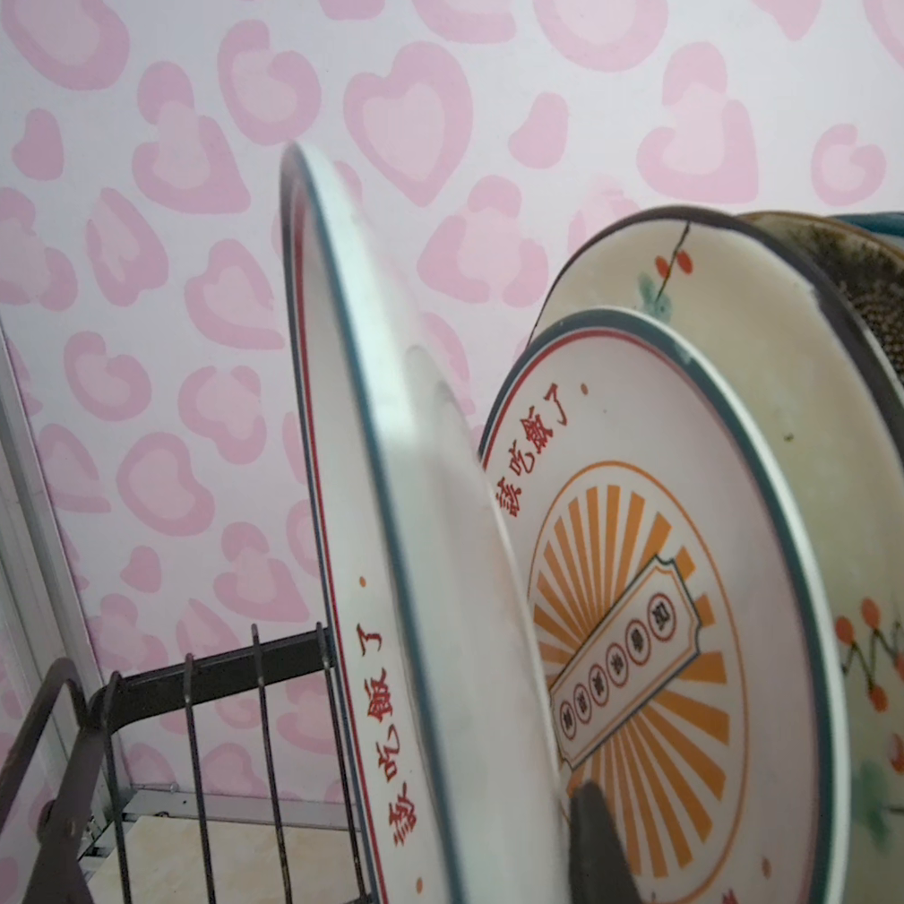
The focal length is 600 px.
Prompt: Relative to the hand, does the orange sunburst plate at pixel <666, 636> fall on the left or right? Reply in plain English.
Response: I'm going with right.

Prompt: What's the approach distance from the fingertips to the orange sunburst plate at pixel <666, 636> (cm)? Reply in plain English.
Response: 5.0 centimeters more.

